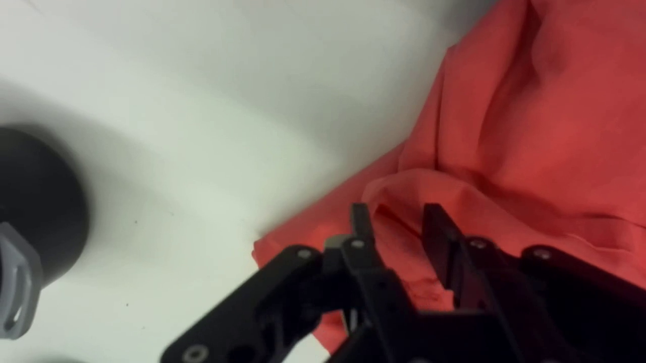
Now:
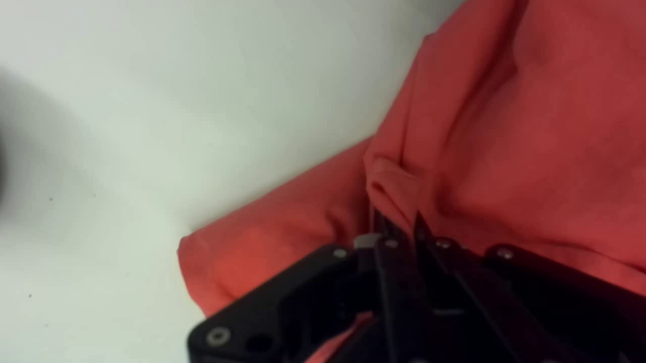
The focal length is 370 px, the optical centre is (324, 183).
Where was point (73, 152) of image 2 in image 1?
[150, 179]
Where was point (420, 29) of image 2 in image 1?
[443, 40]
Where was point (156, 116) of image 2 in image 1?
[219, 141]
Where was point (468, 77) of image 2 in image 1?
[494, 86]
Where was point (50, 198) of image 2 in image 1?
[134, 221]
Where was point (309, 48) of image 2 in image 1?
[347, 67]
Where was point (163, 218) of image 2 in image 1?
[233, 227]
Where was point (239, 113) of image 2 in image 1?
[291, 131]
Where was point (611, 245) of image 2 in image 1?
[624, 213]
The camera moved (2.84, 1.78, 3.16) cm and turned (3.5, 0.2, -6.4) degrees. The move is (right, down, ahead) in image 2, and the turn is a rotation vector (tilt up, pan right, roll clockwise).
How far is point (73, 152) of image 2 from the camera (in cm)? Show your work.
Match in image 1: (150, 179)
Lens distortion: small
With the camera's turn undone = (150, 179) rotated by (-3.5, -0.2, 6.4) degrees = (149, 182)
Parallax in x = 149 − 73 = 76 px
Pixels from centre = 149 − 324 = -175 px
Depth = (focal length × move right − pixels from centre × move ahead) / parallax = (370 × 2.84 − (-175) × 3.16) / 76 = (1050.8 − (-553)) / 76 = 1603.8 / 76 = 21.1 cm
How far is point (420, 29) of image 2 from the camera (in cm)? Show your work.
Match in image 1: (443, 40)
Lens distortion: small
With the camera's turn undone = (443, 40) rotated by (-3.5, -0.2, 6.4) degrees = (453, 79)
Parallax in y = 79 − 29 = 50 px
Pixels from centre = 79 − 183 = -104 px
Depth = (focal length × move down − pixels from centre × move ahead) / parallax = (370 × 1.78 − (-104) × 3.16) / 50 = (658.6 − (-328.64)) / 50 = 987.24 / 50 = 19.7 cm
